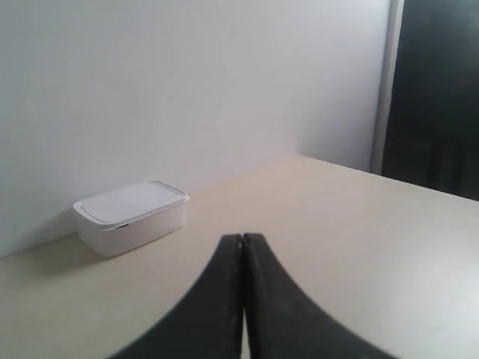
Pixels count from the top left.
Taking its longest dimension, the container at 131,216 measures about 19.6 centimetres.
